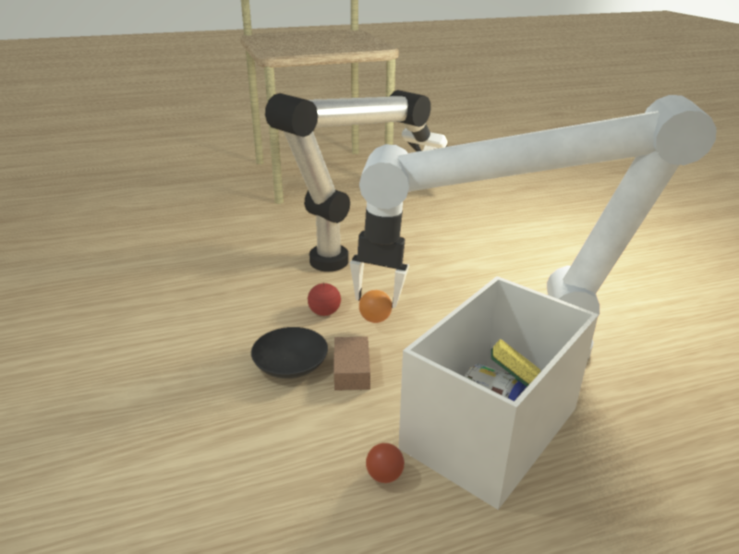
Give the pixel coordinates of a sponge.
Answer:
(514, 363)

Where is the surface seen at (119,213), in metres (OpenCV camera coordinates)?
(-0.788, -0.200, 1.892)

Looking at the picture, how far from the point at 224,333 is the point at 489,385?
0.614 metres

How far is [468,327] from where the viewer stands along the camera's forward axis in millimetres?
1108

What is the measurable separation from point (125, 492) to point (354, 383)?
1.464ft

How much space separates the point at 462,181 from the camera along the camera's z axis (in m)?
1.126

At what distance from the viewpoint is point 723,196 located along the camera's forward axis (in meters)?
2.043

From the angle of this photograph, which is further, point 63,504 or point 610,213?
point 610,213

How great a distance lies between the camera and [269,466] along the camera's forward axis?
1.029 m

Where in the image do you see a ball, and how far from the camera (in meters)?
(384, 463), 0.966 meters

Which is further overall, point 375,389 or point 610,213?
point 375,389

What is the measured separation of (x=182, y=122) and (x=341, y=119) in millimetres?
1567

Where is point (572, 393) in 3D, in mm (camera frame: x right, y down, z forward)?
(368, 212, 1090)

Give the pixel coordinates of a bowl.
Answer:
(289,352)

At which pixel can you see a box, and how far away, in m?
(352, 364), 1.196 m

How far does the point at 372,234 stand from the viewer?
1200 millimetres

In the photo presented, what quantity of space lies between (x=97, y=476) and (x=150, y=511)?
0.421 ft

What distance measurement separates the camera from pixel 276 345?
1.296 m

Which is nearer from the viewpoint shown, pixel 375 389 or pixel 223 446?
pixel 223 446

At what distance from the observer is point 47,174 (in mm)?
2176

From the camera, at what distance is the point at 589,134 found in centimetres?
104.9
